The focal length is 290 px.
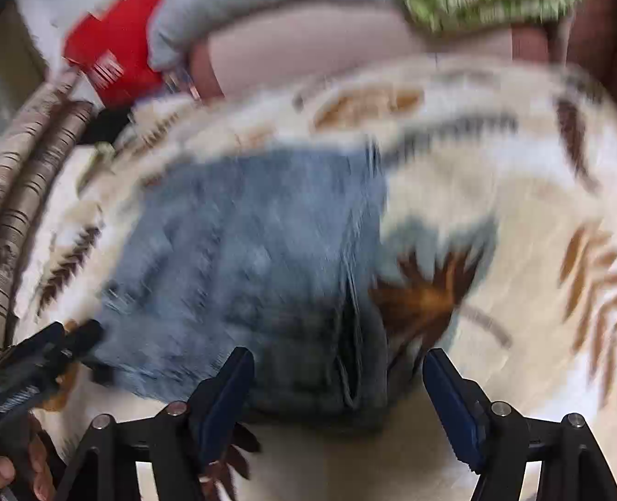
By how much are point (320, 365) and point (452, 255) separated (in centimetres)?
11.0

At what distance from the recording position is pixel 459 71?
0.353 meters

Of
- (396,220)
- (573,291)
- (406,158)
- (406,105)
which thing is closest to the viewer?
(573,291)

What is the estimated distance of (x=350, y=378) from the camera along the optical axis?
12.6cm

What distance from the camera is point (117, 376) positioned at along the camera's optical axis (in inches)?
6.21

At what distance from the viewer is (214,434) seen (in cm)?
6.6

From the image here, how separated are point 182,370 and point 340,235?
12.1 cm

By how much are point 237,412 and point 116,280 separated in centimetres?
18.6

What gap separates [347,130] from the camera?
0.996 feet

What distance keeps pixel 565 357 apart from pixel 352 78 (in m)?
0.483

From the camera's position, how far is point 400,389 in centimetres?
13.1

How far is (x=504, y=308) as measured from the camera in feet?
0.440

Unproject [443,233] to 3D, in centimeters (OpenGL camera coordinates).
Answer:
(9.2, 1.3, -18.1)

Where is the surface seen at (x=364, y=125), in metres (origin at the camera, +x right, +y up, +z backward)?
(0.061, 0.145, -0.301)

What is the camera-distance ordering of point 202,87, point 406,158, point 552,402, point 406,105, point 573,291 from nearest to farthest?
point 552,402
point 573,291
point 406,158
point 406,105
point 202,87

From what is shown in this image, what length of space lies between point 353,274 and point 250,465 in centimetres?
12.8

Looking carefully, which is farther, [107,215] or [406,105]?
[107,215]

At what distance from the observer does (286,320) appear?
0.469 ft

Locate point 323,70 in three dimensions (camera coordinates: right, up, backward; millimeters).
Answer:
(22, 369, -497)

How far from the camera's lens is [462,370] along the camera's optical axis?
0.124 m

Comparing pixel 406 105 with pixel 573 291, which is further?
pixel 406 105

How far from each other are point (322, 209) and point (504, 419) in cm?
15.3

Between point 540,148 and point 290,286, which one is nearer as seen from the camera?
point 290,286
